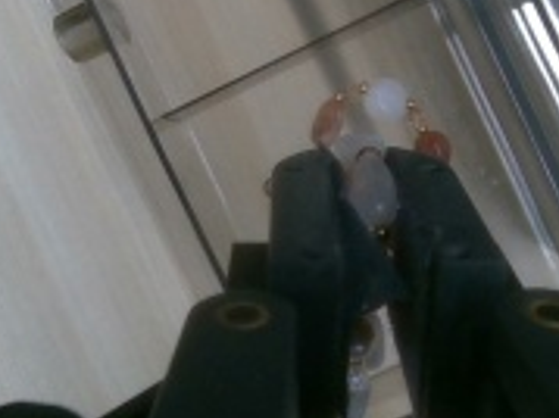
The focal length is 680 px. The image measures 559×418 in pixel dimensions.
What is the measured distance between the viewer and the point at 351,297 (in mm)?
87

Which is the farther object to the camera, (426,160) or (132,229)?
(132,229)

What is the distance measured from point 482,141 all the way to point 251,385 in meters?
0.17

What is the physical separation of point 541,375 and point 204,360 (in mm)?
32

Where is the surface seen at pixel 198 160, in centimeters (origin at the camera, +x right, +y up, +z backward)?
(-2.6, 1.6, -22.0)

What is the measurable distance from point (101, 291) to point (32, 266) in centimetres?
2.4

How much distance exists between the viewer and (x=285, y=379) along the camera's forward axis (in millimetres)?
65

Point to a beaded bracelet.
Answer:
[379,107]

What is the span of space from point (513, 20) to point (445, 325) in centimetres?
16.2

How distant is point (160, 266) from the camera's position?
22.4cm

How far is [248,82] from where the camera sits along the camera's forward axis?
8.56 inches

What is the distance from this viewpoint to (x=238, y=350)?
68 mm

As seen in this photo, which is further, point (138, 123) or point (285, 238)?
point (138, 123)

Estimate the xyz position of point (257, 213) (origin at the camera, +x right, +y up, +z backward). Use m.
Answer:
(-0.007, -0.001, -0.222)

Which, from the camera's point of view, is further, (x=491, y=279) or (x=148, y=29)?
(x=148, y=29)

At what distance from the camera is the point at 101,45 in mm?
137

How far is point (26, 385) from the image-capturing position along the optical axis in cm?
23.0

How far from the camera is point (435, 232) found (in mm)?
84
